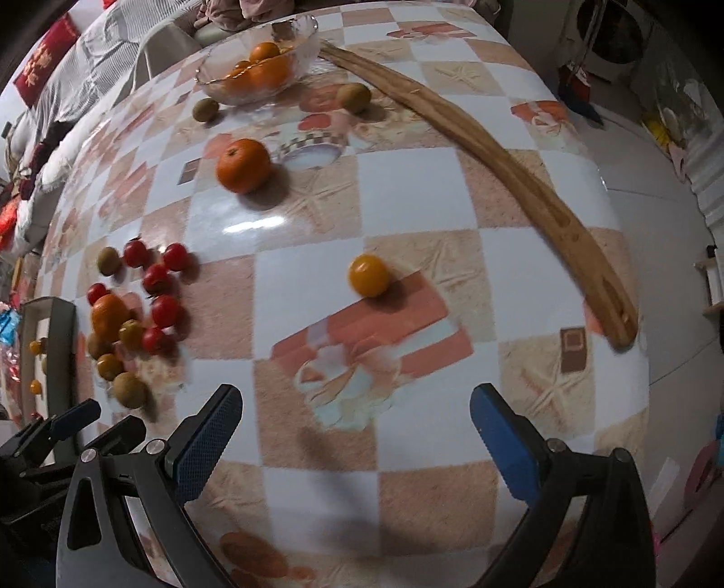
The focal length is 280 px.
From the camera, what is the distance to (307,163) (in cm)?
16.8

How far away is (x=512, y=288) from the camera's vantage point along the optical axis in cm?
13.3

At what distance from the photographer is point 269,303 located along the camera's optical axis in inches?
6.00

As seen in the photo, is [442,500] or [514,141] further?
[514,141]

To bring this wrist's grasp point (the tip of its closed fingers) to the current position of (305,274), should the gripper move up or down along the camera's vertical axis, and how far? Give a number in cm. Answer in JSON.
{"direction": "up", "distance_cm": 5.6}

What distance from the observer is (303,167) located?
0.167 m

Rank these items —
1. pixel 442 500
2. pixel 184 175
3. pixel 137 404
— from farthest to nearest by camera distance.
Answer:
1. pixel 184 175
2. pixel 137 404
3. pixel 442 500

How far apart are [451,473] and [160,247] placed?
25.0cm

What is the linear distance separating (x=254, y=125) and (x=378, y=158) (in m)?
0.118

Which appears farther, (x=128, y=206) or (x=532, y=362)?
(x=128, y=206)

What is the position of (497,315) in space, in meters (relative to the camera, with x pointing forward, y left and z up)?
(0.132, -0.074, -0.003)

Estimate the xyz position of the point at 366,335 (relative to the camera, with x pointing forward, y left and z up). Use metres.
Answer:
(0.141, -0.006, -0.014)

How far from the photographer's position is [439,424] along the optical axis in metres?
0.127

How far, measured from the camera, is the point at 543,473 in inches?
2.14

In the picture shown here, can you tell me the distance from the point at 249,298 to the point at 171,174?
0.537 ft

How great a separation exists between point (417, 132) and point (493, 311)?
0.129 metres

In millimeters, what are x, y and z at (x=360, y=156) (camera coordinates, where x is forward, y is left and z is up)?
(162, -3, 99)

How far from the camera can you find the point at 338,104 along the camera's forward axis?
0.578 feet

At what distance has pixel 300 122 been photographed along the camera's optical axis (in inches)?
6.99

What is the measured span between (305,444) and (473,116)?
0.804 ft

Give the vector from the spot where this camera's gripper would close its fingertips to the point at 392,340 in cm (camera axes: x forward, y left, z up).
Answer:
(0.9, -1.8, 2.1)

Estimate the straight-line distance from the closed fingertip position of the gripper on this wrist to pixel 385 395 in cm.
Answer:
1.6

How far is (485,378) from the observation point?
12.8cm

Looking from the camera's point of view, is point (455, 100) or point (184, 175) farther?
point (184, 175)

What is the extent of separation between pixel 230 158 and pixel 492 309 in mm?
176

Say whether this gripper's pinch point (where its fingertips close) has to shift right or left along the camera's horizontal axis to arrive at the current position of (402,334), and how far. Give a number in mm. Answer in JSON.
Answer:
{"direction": "right", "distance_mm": 23}

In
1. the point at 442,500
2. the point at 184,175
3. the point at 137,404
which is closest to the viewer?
the point at 442,500
